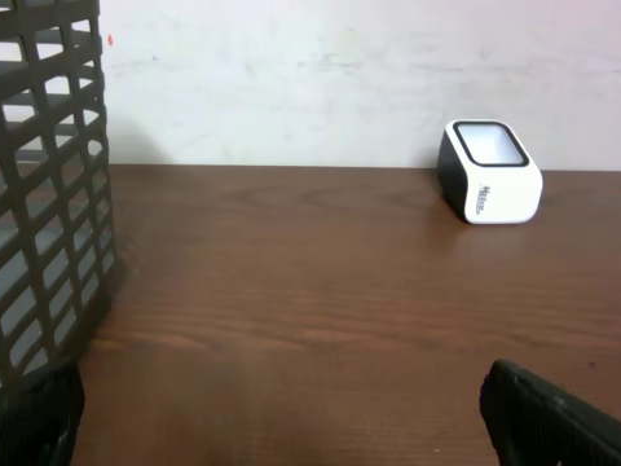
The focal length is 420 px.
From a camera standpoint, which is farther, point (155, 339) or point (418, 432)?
point (155, 339)

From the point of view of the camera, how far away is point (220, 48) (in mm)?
506

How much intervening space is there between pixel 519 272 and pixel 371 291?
15.3 centimetres

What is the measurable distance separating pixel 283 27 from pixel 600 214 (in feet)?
1.459

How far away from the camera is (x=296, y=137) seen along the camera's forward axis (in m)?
0.575

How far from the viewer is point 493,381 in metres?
0.094

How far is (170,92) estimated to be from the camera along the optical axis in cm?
52.6

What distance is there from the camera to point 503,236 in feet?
1.556

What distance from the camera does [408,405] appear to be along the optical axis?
283 millimetres

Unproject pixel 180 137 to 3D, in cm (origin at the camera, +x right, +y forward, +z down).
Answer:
(-17.7, 55.7, -12.9)

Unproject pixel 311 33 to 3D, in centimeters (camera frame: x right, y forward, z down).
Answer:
(0.0, 50.9, -24.2)

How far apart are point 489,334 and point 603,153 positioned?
44.9 centimetres

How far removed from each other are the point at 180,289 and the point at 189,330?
2.10 inches

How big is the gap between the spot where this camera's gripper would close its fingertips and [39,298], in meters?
0.183

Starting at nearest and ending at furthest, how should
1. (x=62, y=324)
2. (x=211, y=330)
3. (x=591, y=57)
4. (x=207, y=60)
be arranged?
(x=62, y=324) → (x=211, y=330) → (x=207, y=60) → (x=591, y=57)

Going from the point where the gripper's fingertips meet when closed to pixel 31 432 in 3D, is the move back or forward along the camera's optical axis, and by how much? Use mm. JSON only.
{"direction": "back", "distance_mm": 19}

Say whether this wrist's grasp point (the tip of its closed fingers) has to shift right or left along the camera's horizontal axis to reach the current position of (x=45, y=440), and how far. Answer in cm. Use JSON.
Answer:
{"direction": "left", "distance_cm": 4.6}

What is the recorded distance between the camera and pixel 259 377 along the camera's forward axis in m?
0.292

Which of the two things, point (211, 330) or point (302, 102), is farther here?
point (302, 102)

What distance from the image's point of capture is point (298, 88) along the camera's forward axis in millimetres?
541

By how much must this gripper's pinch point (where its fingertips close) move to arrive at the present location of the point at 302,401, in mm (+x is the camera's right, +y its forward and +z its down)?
(2, 184, 78)

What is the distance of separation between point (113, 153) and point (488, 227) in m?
0.487

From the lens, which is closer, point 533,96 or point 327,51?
point 327,51

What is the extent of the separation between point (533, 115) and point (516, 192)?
0.182 meters

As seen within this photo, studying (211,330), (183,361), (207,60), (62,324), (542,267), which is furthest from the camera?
(207,60)

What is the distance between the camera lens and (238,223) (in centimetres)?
46.4

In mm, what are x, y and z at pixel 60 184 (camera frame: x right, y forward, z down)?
(-140, 225, -27)
